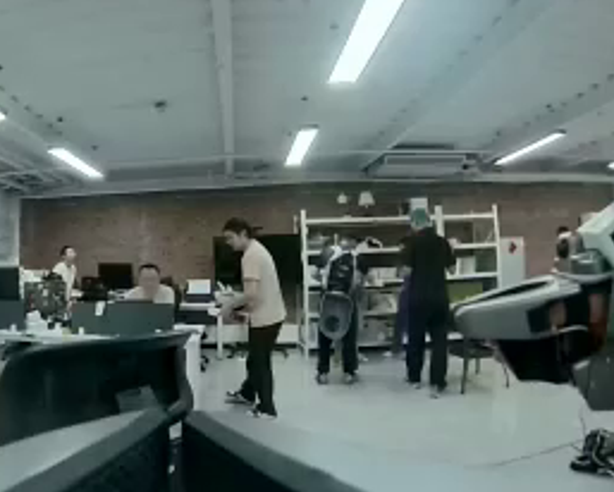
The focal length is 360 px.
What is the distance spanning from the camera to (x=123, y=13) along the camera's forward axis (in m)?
1.891

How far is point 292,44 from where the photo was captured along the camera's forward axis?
2.678 m

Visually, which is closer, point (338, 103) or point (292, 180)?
point (338, 103)

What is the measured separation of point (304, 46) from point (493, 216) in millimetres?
4578

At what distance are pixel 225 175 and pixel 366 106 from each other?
2210 millimetres

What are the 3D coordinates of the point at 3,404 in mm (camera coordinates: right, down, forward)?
(-394, 233, 353)

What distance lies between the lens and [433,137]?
16.958 feet

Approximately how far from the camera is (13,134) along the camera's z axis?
322.1 cm

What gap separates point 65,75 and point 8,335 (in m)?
2.327

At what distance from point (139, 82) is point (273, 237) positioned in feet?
10.050

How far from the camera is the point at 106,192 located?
185.41 inches

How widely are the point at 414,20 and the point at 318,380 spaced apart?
11.438ft

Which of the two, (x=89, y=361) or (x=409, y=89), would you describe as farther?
(x=409, y=89)

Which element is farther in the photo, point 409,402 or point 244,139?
point 244,139

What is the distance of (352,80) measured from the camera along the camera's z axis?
2.573 meters

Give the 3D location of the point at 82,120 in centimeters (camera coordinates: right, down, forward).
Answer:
(-239.5, -144.7, 333.2)

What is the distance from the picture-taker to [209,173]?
16.716ft

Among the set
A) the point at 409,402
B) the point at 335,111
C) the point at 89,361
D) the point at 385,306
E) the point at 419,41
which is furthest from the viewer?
the point at 385,306

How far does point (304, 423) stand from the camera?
9.761 ft

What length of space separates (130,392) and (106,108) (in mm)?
3602

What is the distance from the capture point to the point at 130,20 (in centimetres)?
197.8

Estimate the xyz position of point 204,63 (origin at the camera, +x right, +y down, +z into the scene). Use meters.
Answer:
(-0.759, -1.527, 2.725)

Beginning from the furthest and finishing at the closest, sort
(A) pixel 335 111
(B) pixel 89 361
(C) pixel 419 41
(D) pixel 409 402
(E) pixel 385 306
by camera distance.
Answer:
(E) pixel 385 306 > (A) pixel 335 111 > (D) pixel 409 402 > (C) pixel 419 41 > (B) pixel 89 361
